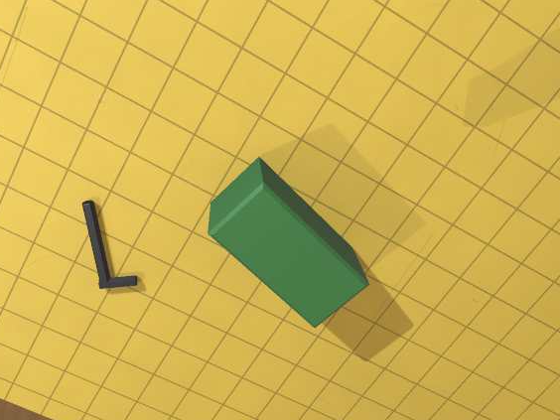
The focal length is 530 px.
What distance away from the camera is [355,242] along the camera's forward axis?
0.824ft

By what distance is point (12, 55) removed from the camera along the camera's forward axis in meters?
0.205

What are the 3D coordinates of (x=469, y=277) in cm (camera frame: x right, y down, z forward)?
(9.0, 3.2, 26.3)

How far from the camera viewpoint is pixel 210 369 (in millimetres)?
273

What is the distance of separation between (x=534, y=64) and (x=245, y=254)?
141 millimetres

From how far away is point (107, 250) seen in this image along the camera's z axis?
9.54 inches

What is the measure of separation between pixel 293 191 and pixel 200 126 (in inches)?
1.94

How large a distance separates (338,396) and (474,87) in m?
0.168

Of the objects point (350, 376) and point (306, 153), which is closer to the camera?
point (306, 153)

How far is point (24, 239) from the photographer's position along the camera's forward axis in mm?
237

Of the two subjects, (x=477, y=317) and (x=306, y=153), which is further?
(x=477, y=317)

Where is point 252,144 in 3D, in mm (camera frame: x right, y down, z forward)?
(-12, -28, 229)

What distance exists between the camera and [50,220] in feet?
0.768

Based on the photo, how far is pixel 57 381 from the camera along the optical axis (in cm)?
26.9

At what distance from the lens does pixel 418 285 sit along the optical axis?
263 mm

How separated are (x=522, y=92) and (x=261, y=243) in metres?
0.126

